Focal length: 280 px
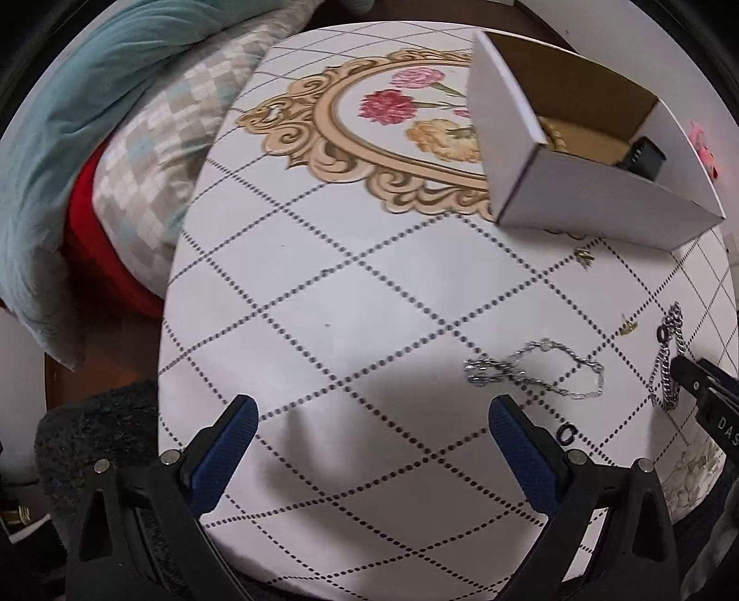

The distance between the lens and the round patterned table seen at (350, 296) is 15.2 centimeters.
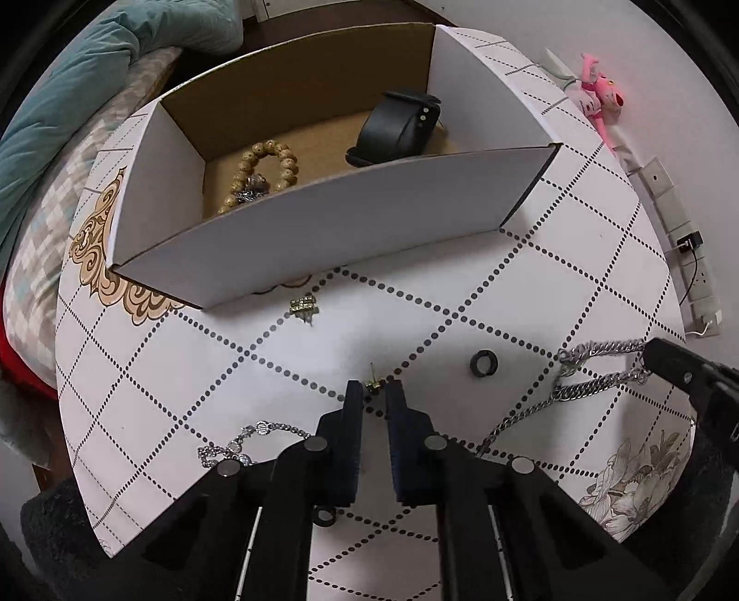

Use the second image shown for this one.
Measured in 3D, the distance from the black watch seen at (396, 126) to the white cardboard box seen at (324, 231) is 5.8 centimeters.
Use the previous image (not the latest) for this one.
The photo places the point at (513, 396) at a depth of 13.3 centimeters.
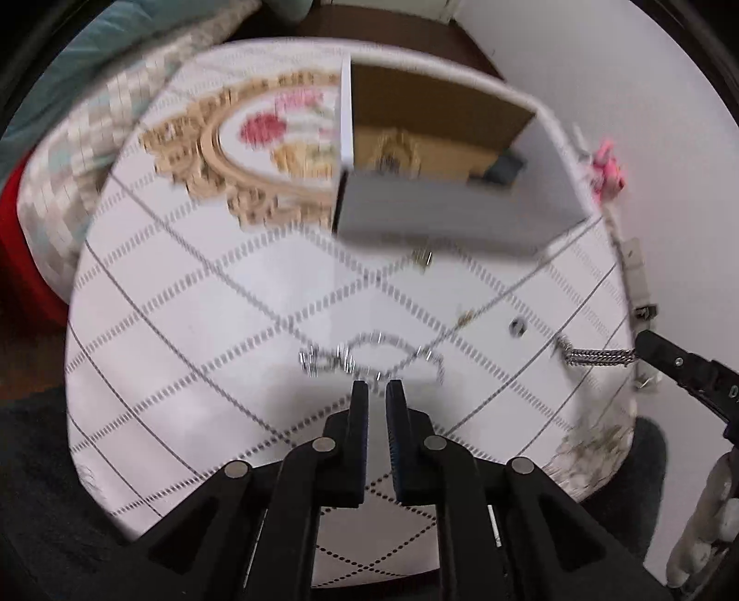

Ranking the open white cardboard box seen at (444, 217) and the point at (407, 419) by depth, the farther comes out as the open white cardboard box seen at (444, 217).
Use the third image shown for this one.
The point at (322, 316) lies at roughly 17.2 centimeters from the camera.
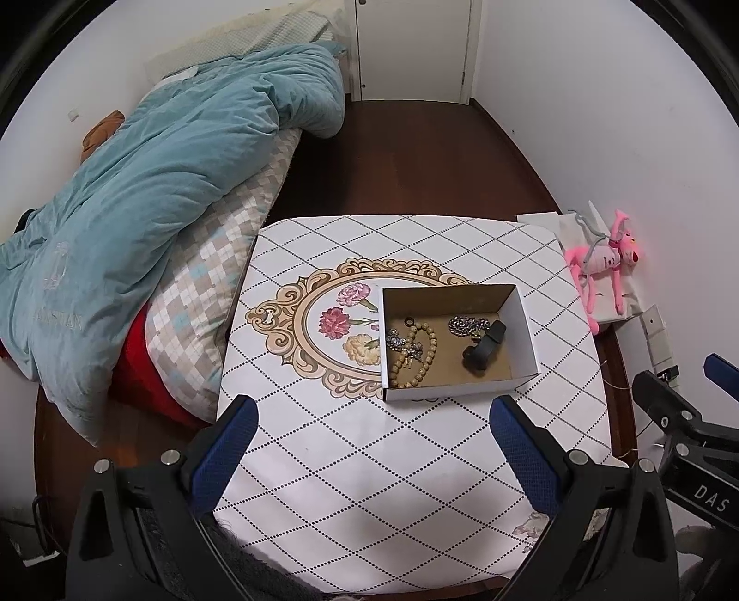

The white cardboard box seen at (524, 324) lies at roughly 30.5 centimeters from the camera.
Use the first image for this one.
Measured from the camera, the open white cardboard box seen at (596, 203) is 10.6 centimeters away.
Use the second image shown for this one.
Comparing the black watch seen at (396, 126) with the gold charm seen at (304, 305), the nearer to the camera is the black watch.
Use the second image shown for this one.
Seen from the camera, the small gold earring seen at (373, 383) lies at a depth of 13.0 centimeters.
